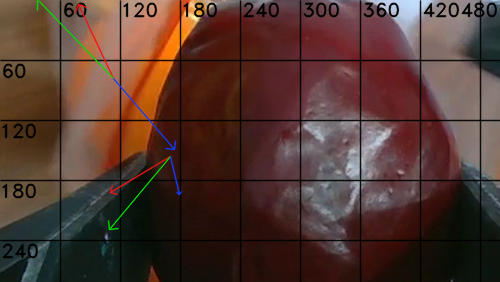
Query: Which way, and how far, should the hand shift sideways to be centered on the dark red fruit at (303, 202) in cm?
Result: 0.2 cm to the right
